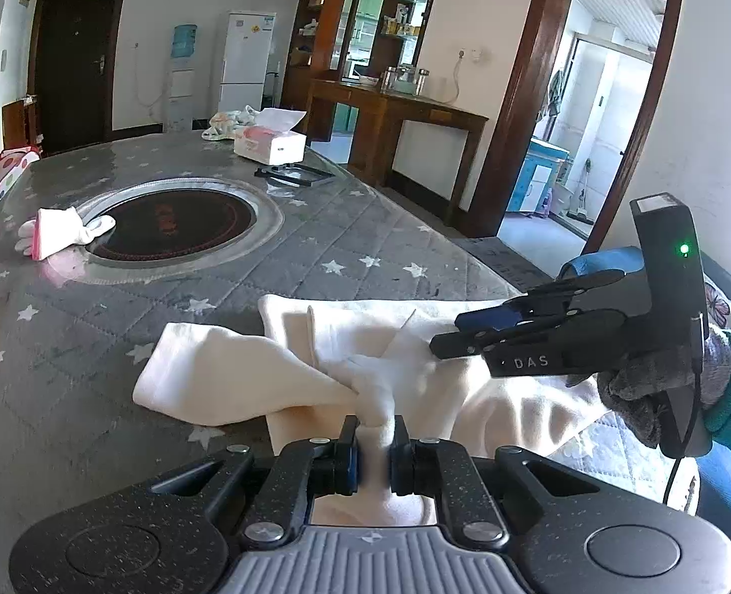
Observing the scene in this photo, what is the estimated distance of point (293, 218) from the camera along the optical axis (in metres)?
0.468

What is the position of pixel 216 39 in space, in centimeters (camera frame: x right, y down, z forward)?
(-160.8, -283.2, 310.4)

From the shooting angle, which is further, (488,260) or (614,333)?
(488,260)

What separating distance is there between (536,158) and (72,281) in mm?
2961

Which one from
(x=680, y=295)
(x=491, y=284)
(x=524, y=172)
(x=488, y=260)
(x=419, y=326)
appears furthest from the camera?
(x=524, y=172)

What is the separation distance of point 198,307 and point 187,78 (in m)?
4.175

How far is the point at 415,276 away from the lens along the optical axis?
1.319ft

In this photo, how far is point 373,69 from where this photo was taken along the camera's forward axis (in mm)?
2762

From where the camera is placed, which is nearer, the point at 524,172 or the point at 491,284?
the point at 491,284

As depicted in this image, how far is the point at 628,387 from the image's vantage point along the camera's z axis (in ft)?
0.579

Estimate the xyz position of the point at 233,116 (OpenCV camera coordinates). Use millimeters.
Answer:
(-339, -473, 842)

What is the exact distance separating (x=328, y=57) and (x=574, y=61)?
2.579 m

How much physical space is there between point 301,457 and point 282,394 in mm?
118

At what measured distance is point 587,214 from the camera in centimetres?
347.4

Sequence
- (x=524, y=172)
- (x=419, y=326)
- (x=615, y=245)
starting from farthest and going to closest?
(x=524, y=172) → (x=615, y=245) → (x=419, y=326)

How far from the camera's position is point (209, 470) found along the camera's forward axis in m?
0.080

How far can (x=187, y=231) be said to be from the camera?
1.333 ft

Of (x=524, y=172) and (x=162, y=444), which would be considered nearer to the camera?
(x=162, y=444)

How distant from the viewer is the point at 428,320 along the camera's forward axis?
0.971ft

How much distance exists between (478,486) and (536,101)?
7.930ft

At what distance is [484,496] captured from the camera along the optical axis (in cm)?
6.6

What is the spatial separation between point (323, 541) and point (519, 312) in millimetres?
242

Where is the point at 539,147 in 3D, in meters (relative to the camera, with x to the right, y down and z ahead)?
(1.293, -1.154, 2.442)
